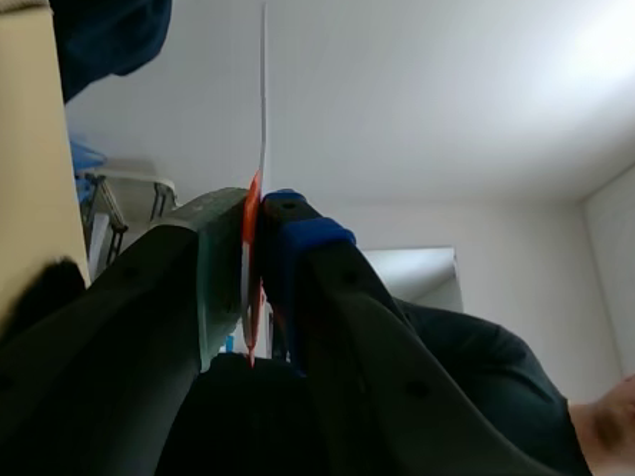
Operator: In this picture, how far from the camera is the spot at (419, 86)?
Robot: Close to 162.3 centimeters.
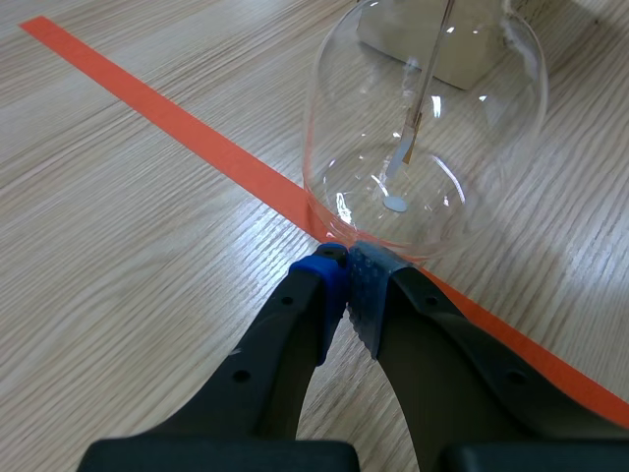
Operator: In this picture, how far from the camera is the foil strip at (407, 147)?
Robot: Close to 22.1 centimeters.
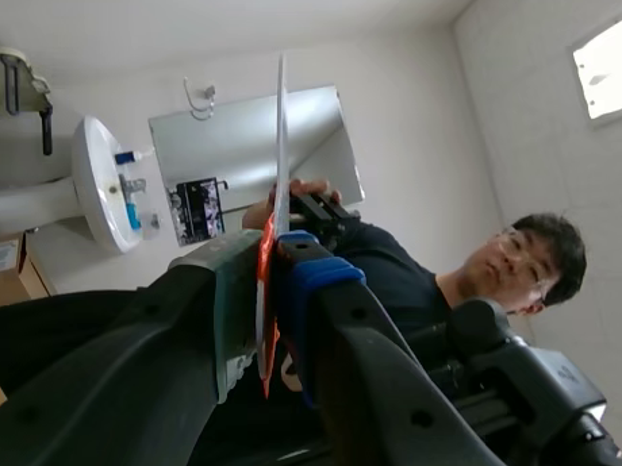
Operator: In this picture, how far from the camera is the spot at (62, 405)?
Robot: Close to 6.5 centimeters.
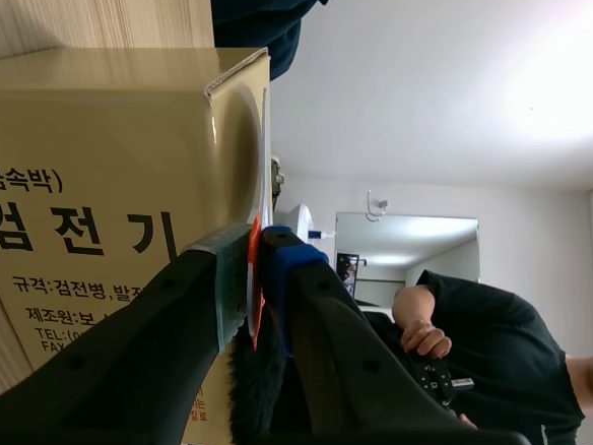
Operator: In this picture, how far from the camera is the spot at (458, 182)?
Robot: Close to 233.4 centimeters.
